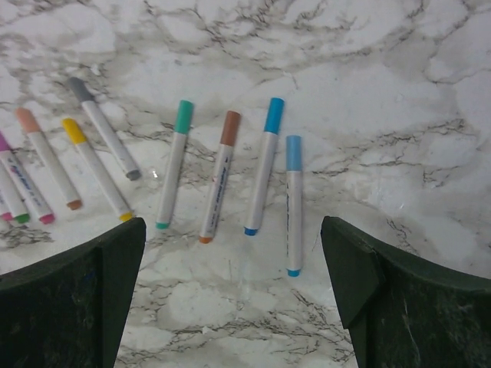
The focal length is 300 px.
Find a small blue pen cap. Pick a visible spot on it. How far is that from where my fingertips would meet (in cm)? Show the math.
Where the fingertips would meet: pixel (233, 222), depth ~ 14.9 cm
Small blue pen cap: pixel (277, 103), depth ~ 26.0 cm
Ahead = object depth - fingertip depth = 26.0 - 14.9 = 11.1 cm
Right of the fingertips ~ 3.3 cm
Down from the fingertips ~ -8.9 cm
Total distance = sqrt(ahead**2 + right**2 + down**2) = sqrt(11.1**2 + 3.3**2 + (-8.9)**2) = 14.6 cm
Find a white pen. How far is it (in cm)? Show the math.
Location: (125, 160)
Opposite edges: (71, 77), (137, 179)
Size in pixels = sqrt((137 - 71)**2 + (179 - 77)**2) = 121 px
True size ~ 12.3 cm
Distance from the camera = focal length * true size / size in pixels = 300 * 12.3 / 121 = 30.5 cm
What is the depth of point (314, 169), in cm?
26.5
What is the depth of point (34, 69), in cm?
31.9
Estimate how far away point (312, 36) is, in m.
0.262
